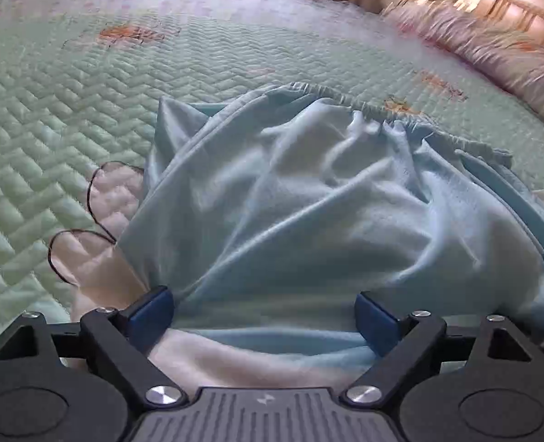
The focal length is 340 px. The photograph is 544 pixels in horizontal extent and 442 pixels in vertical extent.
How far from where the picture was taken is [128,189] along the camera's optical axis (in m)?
0.21

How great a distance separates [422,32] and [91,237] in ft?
4.77

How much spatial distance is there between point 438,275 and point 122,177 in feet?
0.67

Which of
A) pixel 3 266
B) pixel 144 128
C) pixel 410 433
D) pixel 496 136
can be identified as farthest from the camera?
pixel 496 136

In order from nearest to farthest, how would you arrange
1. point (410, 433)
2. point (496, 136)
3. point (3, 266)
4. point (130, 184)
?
point (410, 433), point (3, 266), point (130, 184), point (496, 136)

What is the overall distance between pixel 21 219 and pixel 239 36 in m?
0.51

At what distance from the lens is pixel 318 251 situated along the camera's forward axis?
16.4 centimetres

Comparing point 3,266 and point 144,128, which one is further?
point 144,128

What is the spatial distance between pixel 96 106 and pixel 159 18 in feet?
1.34

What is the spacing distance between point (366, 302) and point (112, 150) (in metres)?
0.21

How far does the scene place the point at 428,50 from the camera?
39.65 inches

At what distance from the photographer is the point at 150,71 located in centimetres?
35.6

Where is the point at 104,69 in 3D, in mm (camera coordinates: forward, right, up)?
(342, -200, 180)

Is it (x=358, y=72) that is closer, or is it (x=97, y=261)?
(x=97, y=261)

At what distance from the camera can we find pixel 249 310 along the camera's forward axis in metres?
0.15

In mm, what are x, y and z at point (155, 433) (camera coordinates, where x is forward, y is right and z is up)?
(49, -20, -37)

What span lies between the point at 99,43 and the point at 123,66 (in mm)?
120

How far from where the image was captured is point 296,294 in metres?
0.16

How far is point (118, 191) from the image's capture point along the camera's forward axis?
206 millimetres

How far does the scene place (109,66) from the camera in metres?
0.35

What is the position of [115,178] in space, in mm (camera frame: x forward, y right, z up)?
(215, -107, 29)

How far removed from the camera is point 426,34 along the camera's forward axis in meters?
1.14

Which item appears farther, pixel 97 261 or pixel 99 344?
pixel 97 261
